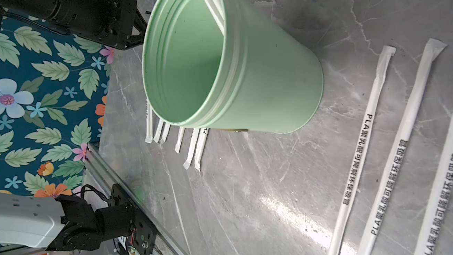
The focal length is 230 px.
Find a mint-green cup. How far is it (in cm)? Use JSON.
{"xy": [247, 79], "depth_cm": 16.4}
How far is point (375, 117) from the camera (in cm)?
23.1
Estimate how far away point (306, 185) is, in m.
0.28
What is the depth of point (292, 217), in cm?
28.6
